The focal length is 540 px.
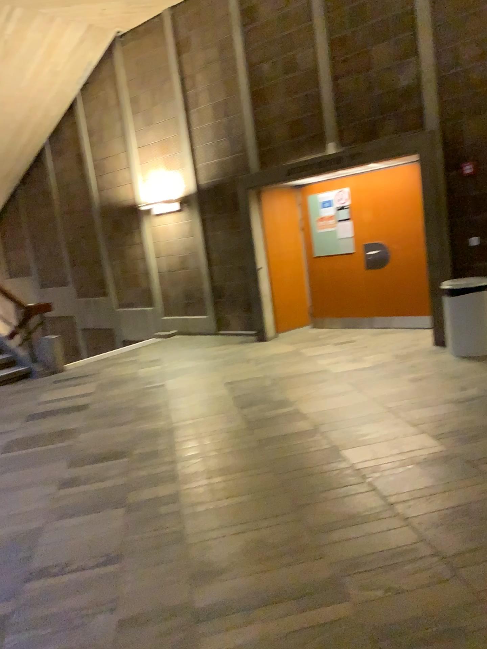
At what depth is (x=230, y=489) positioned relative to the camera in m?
3.16

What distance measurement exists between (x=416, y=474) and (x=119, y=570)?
5.51 feet

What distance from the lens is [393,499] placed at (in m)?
2.81

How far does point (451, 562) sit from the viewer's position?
7.37 ft

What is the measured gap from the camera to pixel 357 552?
2.39 m

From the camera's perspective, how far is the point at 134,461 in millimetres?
3756

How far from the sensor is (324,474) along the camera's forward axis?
320 centimetres

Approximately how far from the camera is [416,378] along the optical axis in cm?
488

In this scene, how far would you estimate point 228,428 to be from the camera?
164 inches

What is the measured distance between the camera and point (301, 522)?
106 inches

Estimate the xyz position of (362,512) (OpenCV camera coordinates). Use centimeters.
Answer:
(61, 99, 273)

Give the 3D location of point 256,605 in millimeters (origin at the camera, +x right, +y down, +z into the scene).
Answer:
(55, 1143, 2133)

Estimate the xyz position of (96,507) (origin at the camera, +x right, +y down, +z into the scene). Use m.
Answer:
(-0.85, 1.11, 3.15)

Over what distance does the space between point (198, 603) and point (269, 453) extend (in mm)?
1474

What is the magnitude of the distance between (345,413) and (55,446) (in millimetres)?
2287

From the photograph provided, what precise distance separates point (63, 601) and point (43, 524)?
78cm
